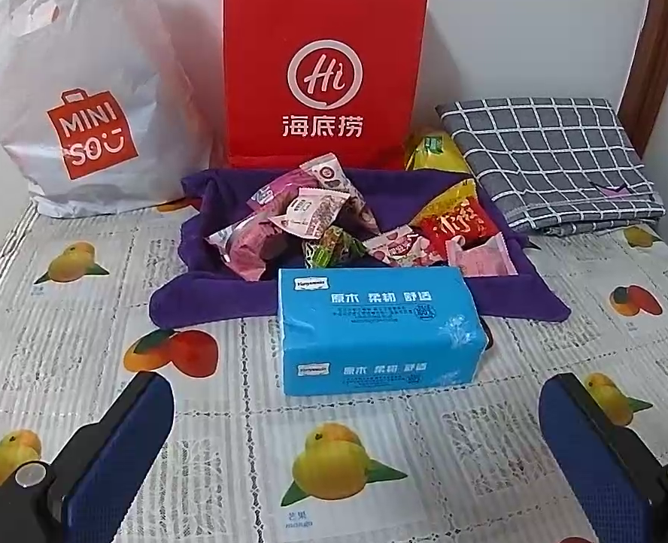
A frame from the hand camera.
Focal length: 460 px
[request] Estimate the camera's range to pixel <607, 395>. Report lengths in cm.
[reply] I'd estimate 35.4 cm.
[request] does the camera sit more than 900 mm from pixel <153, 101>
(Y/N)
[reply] N
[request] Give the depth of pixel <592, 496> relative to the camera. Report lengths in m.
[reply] Depth: 0.078 m.
